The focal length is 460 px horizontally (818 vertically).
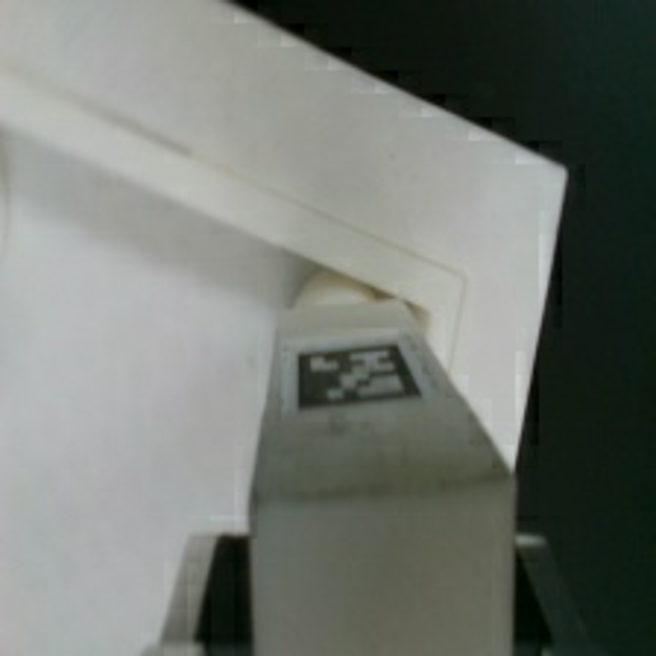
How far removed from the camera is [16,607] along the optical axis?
14.9 cm

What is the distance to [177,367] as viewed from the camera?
0.141 m

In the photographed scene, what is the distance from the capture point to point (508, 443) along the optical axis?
4.72 inches

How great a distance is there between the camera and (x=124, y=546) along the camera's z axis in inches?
5.80

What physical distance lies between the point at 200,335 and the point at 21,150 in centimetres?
5.7

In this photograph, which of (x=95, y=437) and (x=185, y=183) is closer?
(x=185, y=183)

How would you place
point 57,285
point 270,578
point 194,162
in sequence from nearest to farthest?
point 270,578
point 194,162
point 57,285

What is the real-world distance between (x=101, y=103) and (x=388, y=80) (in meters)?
0.076

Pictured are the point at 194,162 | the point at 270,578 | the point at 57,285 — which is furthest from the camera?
the point at 57,285

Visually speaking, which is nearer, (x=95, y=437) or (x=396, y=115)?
(x=396, y=115)

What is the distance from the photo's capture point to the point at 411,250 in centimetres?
11.4

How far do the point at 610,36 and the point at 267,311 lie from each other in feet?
0.364

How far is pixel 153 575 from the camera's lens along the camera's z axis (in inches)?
5.87

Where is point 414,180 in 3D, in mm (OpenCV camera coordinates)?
(20, -19, 112)

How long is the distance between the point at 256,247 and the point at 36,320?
6.6 cm

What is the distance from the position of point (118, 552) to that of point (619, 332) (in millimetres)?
164

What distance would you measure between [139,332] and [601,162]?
0.467ft

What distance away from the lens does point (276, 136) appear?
0.109m

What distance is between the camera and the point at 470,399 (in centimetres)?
11.8

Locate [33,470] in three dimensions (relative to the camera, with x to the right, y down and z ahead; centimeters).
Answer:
(-9.2, 2.6, 14.3)

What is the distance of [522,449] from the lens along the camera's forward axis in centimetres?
15.0

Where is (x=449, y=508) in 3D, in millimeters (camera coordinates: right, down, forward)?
(15, 14, 61)
